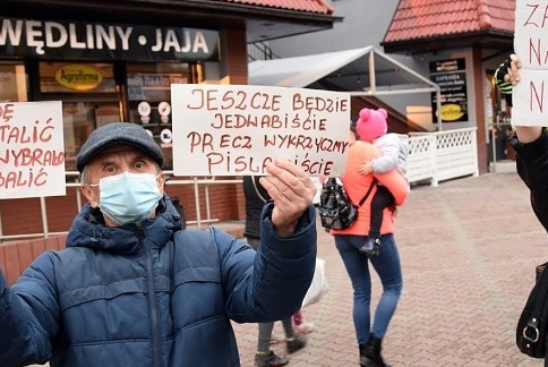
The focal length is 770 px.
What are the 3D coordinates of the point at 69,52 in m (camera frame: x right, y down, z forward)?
(-2.96, -1.90, 11.59)

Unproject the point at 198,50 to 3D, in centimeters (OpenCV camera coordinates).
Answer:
(-125, -222, 1314)

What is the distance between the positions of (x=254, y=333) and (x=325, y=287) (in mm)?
1700

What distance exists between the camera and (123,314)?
7.53ft

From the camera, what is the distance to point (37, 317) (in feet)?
7.34

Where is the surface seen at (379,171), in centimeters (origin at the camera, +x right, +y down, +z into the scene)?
(77, -9, 557)

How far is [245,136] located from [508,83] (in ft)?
3.40

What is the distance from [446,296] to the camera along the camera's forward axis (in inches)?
323

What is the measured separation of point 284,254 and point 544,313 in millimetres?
1187

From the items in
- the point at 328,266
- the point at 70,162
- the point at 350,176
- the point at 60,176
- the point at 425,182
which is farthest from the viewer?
the point at 425,182

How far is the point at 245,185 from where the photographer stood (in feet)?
20.8

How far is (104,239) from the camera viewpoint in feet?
7.73

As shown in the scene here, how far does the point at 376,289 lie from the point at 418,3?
45.8 ft

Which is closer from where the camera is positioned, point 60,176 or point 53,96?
point 60,176

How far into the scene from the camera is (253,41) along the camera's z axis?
17055 mm

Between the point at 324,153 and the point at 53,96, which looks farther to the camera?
the point at 53,96

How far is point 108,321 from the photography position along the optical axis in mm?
2297

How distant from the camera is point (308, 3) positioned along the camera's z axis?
14054 mm

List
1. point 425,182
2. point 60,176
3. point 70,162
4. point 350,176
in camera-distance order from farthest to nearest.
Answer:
point 425,182 > point 70,162 > point 350,176 > point 60,176

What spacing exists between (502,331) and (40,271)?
5.24m

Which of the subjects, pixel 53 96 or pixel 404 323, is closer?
pixel 404 323

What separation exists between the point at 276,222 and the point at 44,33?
9.92 metres

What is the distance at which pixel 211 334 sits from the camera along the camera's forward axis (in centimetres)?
236
